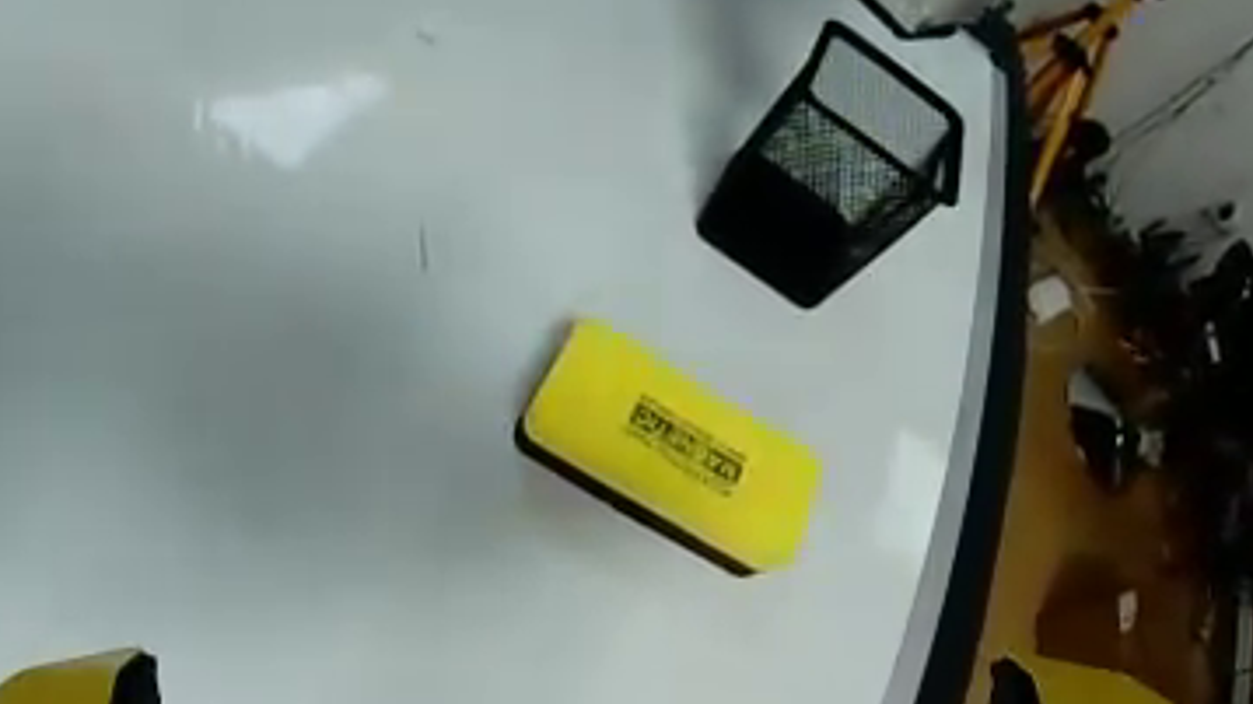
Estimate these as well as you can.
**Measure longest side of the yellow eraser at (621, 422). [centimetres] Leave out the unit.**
11.5

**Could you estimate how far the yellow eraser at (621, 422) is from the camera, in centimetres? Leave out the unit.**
26.6

